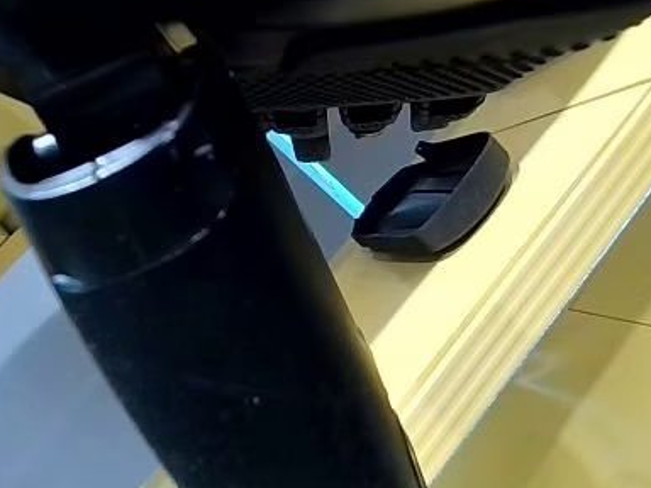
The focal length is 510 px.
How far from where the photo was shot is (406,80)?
0.072 meters

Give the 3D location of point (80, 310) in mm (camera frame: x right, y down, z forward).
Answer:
(-30, 8, 61)

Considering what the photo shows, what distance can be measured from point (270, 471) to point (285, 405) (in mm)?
11

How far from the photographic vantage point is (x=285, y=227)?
0.064 metres

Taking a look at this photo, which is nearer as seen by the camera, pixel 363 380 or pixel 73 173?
pixel 73 173

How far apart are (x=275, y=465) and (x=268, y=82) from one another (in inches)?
2.05

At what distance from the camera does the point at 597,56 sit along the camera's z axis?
0.533 meters

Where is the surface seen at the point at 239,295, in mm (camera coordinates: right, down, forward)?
(-10, 6, 61)

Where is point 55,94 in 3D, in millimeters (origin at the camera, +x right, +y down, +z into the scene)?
(-30, -16, 55)

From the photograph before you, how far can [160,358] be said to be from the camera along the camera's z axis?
2.43 inches

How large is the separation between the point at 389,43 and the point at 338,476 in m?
0.060

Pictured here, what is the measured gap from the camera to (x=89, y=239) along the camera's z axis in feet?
0.184

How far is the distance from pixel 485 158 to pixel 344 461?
437 mm

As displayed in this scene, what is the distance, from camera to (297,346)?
0.066m

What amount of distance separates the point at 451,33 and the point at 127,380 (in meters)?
0.058

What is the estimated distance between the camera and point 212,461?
0.224ft

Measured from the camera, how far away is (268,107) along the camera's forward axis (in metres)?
0.078

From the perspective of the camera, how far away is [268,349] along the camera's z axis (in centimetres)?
6.4
